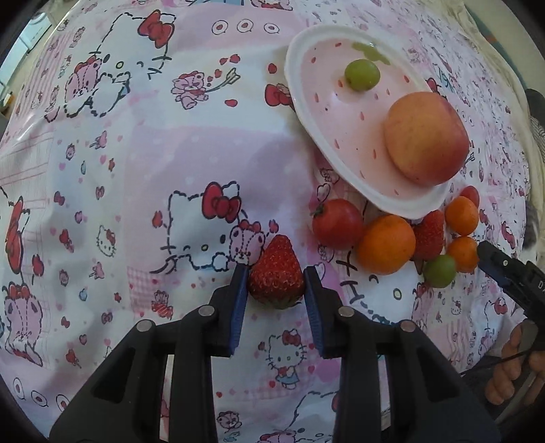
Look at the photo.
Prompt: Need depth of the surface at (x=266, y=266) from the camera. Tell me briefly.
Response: The surface at (x=266, y=266) lies at roughly 108 millimetres from the camera.

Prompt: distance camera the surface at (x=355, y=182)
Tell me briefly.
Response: Relative to the camera, the surface at (x=355, y=182) sits at a depth of 123 millimetres.

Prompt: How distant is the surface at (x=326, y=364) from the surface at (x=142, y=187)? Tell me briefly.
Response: Going straight from the surface at (x=142, y=187) to the surface at (x=326, y=364) covers 151 millimetres.

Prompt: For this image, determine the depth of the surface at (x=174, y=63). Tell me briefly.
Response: The distance between the lens and the surface at (x=174, y=63) is 119 millimetres.

